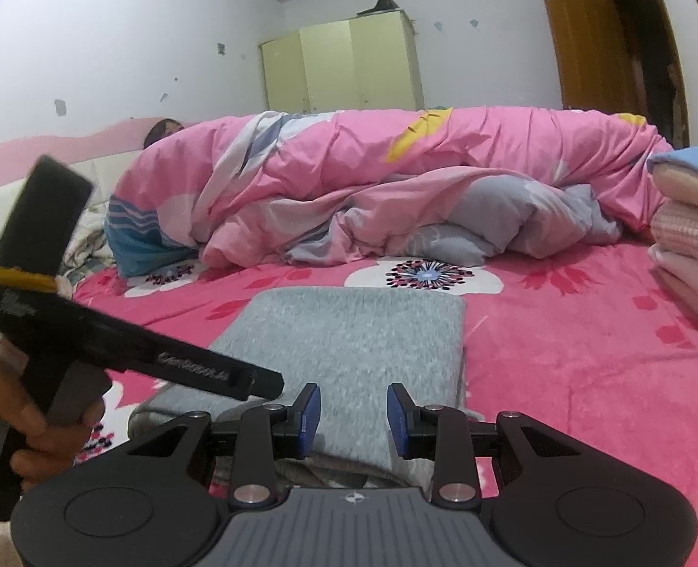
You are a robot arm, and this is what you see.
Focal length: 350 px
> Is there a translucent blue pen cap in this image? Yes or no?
No.
> i need the depth for the pale cupboard
208.5 centimetres.
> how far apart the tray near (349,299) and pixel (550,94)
Can't see any tray.
